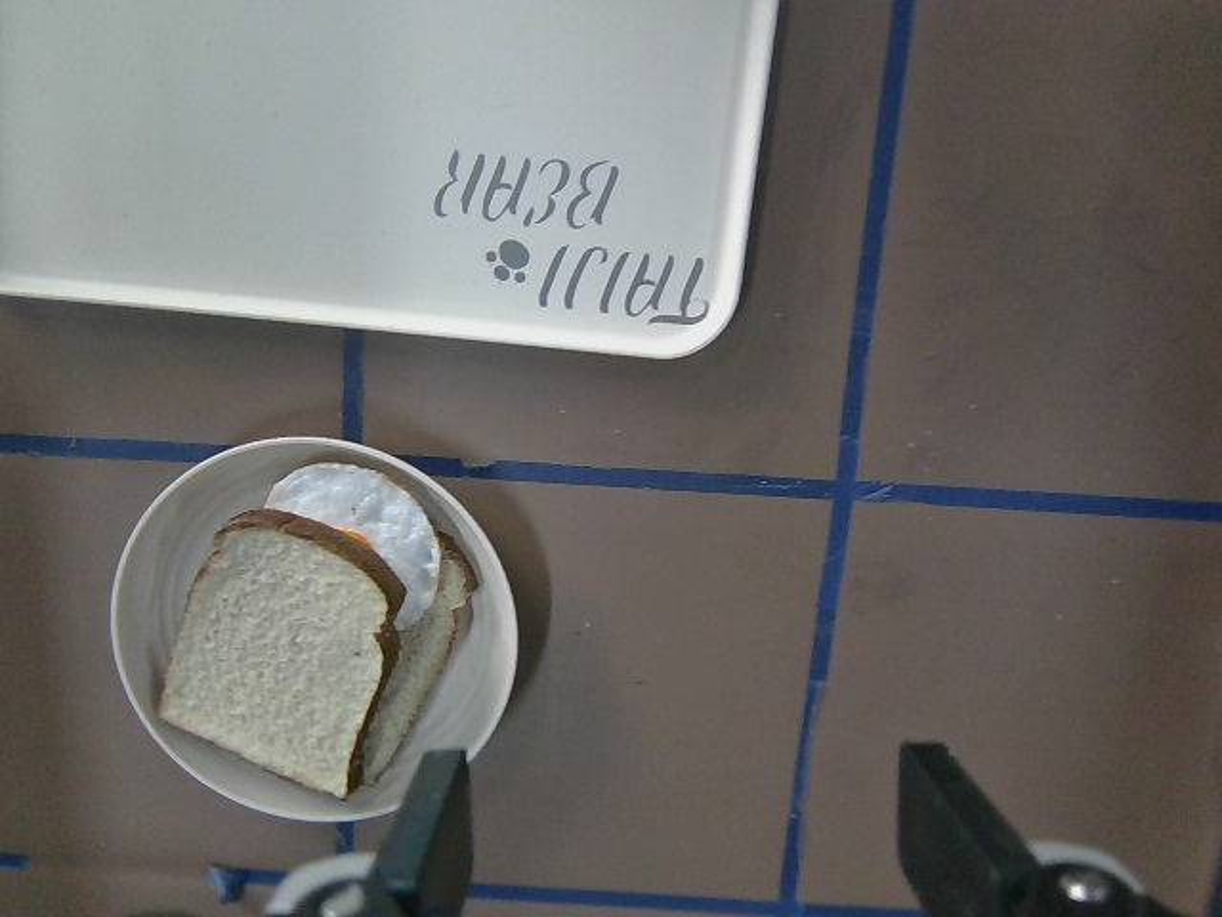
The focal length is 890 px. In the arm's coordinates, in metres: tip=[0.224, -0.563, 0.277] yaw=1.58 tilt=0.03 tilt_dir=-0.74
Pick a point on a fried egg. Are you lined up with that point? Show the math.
Fried egg: at (358, 501)
Spot straight below the gripper: (653, 498)
Offset right in the picture ≈ -0.140 m
Offset up in the picture ≈ 0.005 m
Picture right, in the arm's axes = (cos(yaw), sin(yaw)) = (cos(1.58), sin(1.58)) = (-0.009, 1.000)
Picture up, in the arm's axes = (-sin(yaw), cos(yaw)) = (-1.000, -0.009)
Move = offset right × picture right + offset up × picture up = -0.140 × (-0.009, 1.000) + 0.005 × (-1.000, -0.009) = (-0.004, -0.140) m
Target = tip + move = (0.224, -0.563) + (-0.004, -0.140) = (0.220, -0.703) m
Distance to move = √((-0.004)² + (-0.140)²) = 0.140 m
Lined up (within 0.02 m)? 0.140 ≥ 0.02, so no
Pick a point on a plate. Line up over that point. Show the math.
Plate: at (167, 549)
Spot straight below the gripper: (653, 498)
Offset right in the picture ≈ -0.238 m
Offset up in the picture ≈ -0.019 m
Picture right, in the arm's axes = (cos(yaw), sin(yaw)) = (cos(1.58), sin(1.58)) = (-0.009, 1.000)
Picture up, in the arm's axes = (-sin(yaw), cos(yaw)) = (-1.000, -0.009)
Move = offset right × picture right + offset up × picture up = -0.238 × (-0.009, 1.000) + (-0.019) × (-1.000, -0.009) = (0.021, -0.238) m
Target = tip + move = (0.224, -0.563) + (0.021, -0.238) = (0.245, -0.801) m
Distance to move = √(0.021² + (-0.238)²) = 0.239 m
Lined up before moving (within 0.02 m)? 0.239 ≥ 0.02, so no
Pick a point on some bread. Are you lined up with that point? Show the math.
Bread: at (287, 648)
Spot straight below the gripper: (653, 498)
Offset right in the picture ≈ -0.174 m
Offset up in the picture ≈ -0.062 m
Picture right, in the arm's axes = (cos(yaw), sin(yaw)) = (cos(1.58), sin(1.58)) = (-0.009, 1.000)
Picture up, in the arm's axes = (-sin(yaw), cos(yaw)) = (-1.000, -0.009)
Move = offset right × picture right + offset up × picture up = -0.174 × (-0.009, 1.000) + (-0.062) × (-1.000, -0.009) = (0.064, -0.173) m
Target = tip + move = (0.224, -0.563) + (0.064, -0.173) = (0.288, -0.736) m
Distance to move = √(0.064² + (-0.173)²) = 0.184 m
Lined up (within 0.02 m)? 0.184 ≥ 0.02, so no
